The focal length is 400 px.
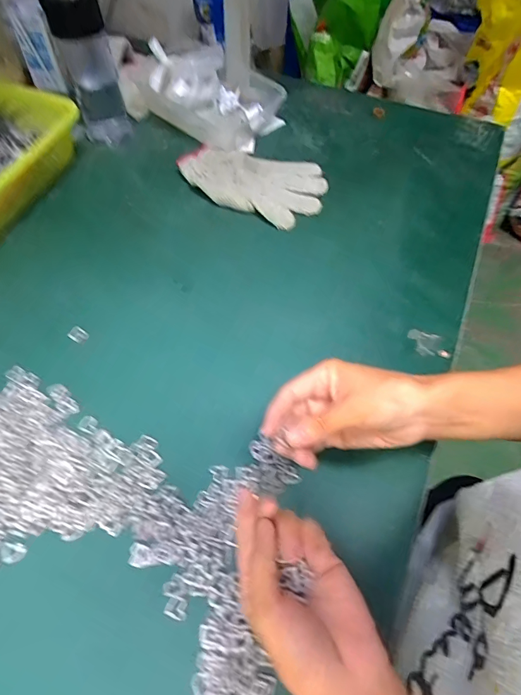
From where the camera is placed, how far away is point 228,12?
600 mm

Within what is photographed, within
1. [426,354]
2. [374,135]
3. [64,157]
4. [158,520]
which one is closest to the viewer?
[158,520]

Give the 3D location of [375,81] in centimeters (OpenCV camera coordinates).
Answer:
(40.5, -93.6, 140.1)

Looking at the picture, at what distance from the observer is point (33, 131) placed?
1.866ft

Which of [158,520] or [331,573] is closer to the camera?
[331,573]

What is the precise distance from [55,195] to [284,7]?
4.968ft

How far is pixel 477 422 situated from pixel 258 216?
364mm

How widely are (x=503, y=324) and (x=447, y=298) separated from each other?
111.5 cm

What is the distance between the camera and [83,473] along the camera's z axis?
0.347 meters

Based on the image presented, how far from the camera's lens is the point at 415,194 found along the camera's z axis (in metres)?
0.557

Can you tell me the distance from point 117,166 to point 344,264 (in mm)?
371

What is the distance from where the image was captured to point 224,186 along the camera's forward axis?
21.45 inches

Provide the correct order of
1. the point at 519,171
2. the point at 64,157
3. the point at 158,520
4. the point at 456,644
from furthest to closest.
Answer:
1. the point at 519,171
2. the point at 64,157
3. the point at 158,520
4. the point at 456,644

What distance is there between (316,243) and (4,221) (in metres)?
0.399

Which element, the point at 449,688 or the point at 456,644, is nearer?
the point at 449,688

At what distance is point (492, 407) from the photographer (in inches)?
11.85

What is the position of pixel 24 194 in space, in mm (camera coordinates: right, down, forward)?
(-316, -205, 532)

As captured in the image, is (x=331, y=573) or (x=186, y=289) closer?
(x=331, y=573)

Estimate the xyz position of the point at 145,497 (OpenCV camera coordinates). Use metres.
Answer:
(-0.099, 0.129, 0.342)

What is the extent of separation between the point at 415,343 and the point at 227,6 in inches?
22.54

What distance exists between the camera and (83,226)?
509 mm

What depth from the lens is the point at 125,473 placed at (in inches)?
13.76

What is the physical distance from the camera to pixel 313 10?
138.9 centimetres
